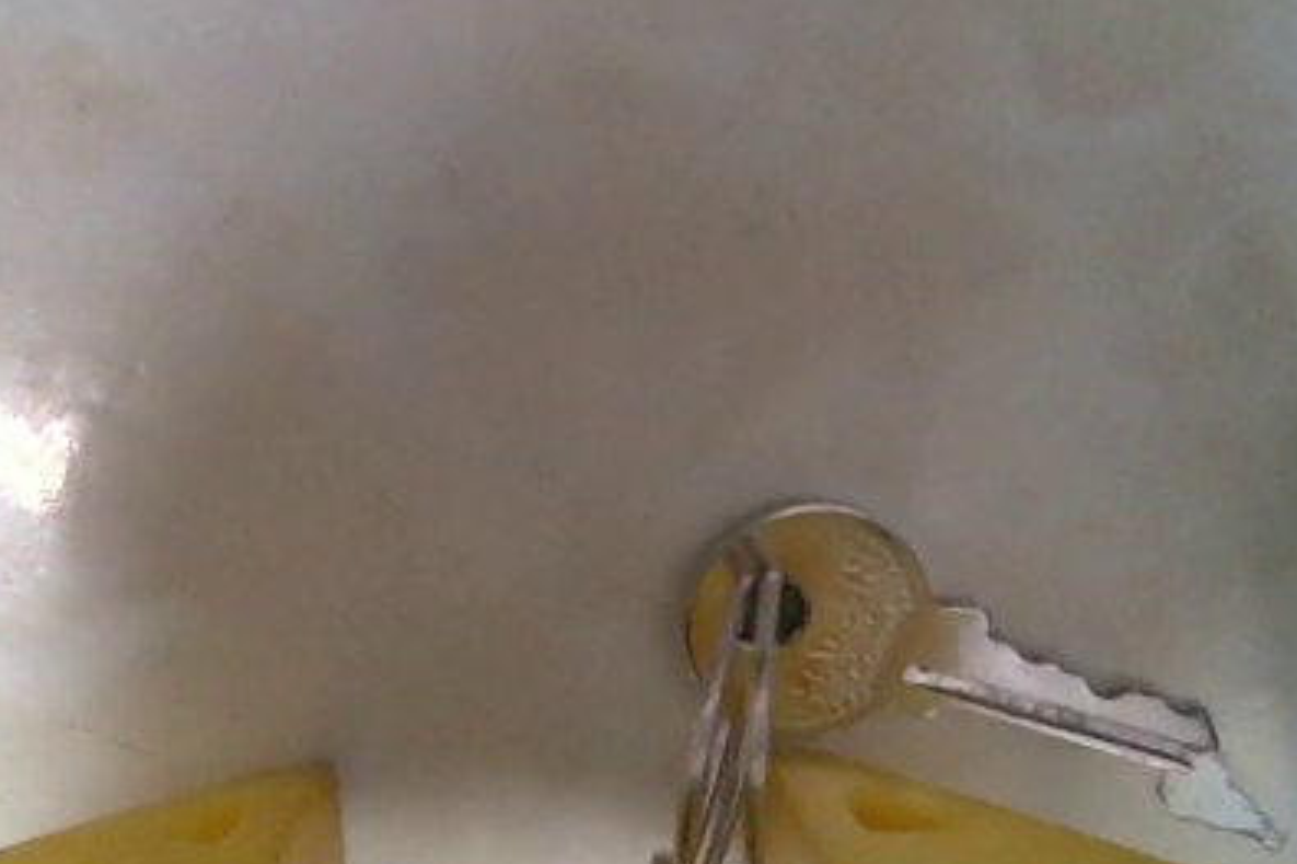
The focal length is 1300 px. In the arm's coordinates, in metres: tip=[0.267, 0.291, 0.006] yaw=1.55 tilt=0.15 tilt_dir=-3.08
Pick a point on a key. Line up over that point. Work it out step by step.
Key: pixel (861, 635)
Going straight down, the gripper lands at: (547, 811)
Gap right in the picture ≈ 0.022 m
Gap up in the picture ≈ 0.015 m
Picture right, in the arm's axes = (cos(yaw), sin(yaw)) = (cos(1.55), sin(1.55)) = (0.021, 1.000)
Picture up, in the arm's axes = (-sin(yaw), cos(yaw)) = (-1.000, 0.021)
Move = gap right · picture right + gap up · picture up = 0.022 · (0.021, 1.000) + 0.015 · (-1.000, 0.021) = (-0.015, 0.022) m
Target = tip + move = (0.267, 0.291) + (-0.015, 0.022) = (0.252, 0.313) m
Distance to move = √((-0.015)² + 0.022²) = 0.027 m
Lined up before moving (within 0.02 m)? 0.027 ≥ 0.02, so no
